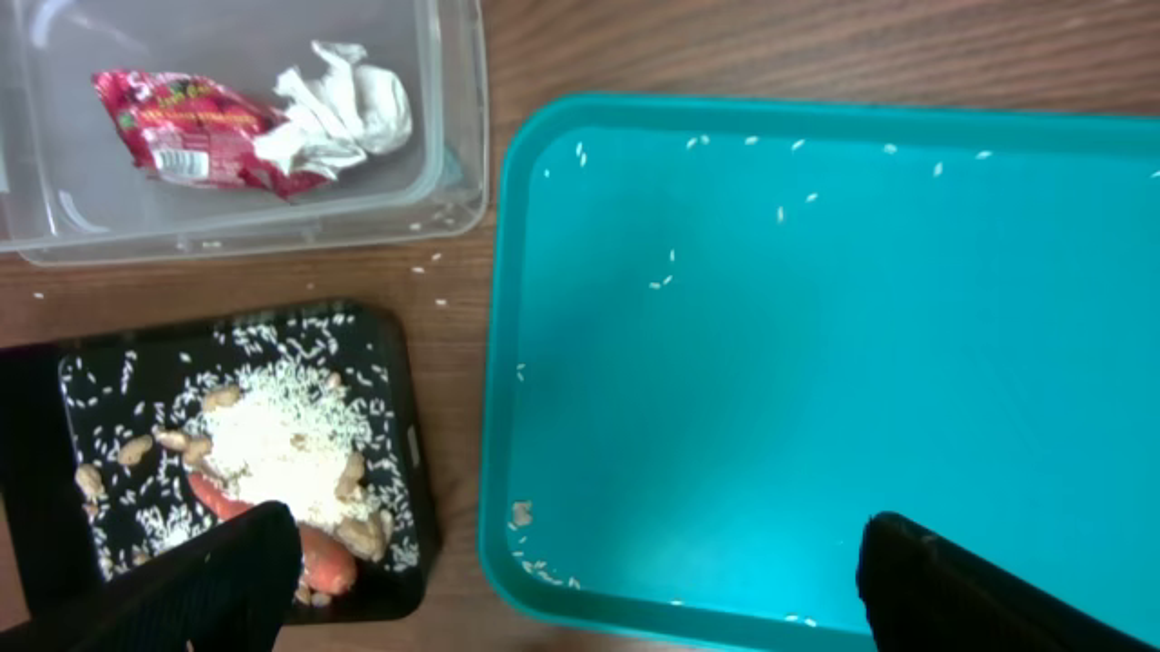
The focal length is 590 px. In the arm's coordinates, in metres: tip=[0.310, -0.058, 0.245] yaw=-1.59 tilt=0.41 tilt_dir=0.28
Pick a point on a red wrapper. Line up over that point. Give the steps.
Red wrapper: pixel (187, 120)
Where the gripper would land: (634, 361)
Offset right in the image ~ -0.256 m
Offset up in the image ~ 0.135 m
Image right, in the arm's axes = (cos(yaw), sin(yaw)) = (cos(-1.59), sin(-1.59)) = (-0.019, -1.000)
Image up, in the arm's axes = (-sin(yaw), cos(yaw)) = (1.000, -0.019)
Move = offset right * image right + offset up * image up = -0.256 * (-0.019, -1.000) + 0.135 * (1.000, -0.019) = (0.140, 0.253) m
Target = tip + move = (0.310, -0.058) + (0.140, 0.253) = (0.450, 0.195) m
Distance to move = sqrt(0.140**2 + 0.253**2) = 0.289 m
Lined up already (within 0.02 m)? 0.289 >= 0.02, so no
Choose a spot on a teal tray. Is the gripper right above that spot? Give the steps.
Teal tray: pixel (827, 299)
Where the gripper would land: (634, 361)
Offset right in the image ~ 0.103 m
Offset up in the image ~ 0.037 m
Image right, in the arm's axes = (cos(yaw), sin(yaw)) = (cos(-1.59), sin(-1.59)) = (-0.019, -1.000)
Image up, in the arm's axes = (-sin(yaw), cos(yaw)) = (1.000, -0.019)
Move = offset right * image right + offset up * image up = 0.103 * (-0.019, -1.000) + 0.037 * (1.000, -0.019) = (0.035, -0.104) m
Target = tip + move = (0.310, -0.058) + (0.035, -0.104) = (0.345, -0.162) m
Distance to move = sqrt(0.035**2 + (-0.104)**2) = 0.110 m
Lined up (within 0.02 m)? 0.110 >= 0.02, so no
